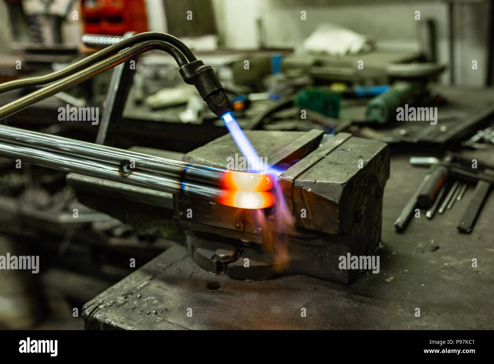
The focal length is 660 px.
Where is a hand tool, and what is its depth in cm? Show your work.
Location: (411, 204)
Opposite edges: (397, 230), (434, 165)
Size in pixels = sqrt((434 - 397)^2 + (230 - 165)^2) = 75 px
Actual size ≈ 9.5 cm
Depth = focal length * actual size / size in pixels = 660 * 9.5 / 75 = 83.6 cm
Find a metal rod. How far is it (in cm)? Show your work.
Location: (448, 197)
Opposite edges: (439, 213), (457, 180)
Size in pixels = sqrt((457 - 439)^2 + (213 - 180)^2) = 38 px
Actual size ≈ 5.0 cm
Depth = focal length * actual size / size in pixels = 660 * 5.0 / 38 = 86.8 cm
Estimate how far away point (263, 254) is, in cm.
72.8
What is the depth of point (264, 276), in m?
0.735
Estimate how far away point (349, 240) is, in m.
0.696
